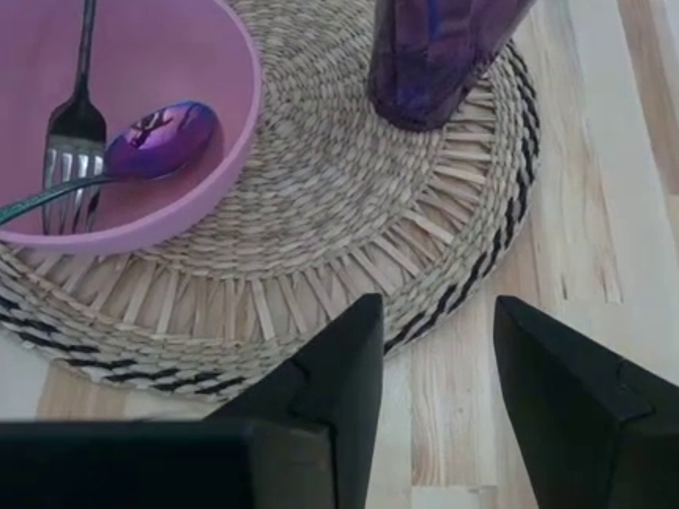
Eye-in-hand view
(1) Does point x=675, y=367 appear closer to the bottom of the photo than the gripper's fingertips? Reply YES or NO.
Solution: YES
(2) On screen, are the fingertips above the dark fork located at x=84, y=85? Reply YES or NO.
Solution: NO
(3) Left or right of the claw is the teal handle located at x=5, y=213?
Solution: Left
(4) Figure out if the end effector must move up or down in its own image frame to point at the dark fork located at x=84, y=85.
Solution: Up
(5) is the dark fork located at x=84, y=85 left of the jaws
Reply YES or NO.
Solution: YES
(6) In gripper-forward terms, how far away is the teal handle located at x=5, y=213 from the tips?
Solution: Around 8.9 centimetres
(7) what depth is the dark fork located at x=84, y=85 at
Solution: Around 25.2 centimetres
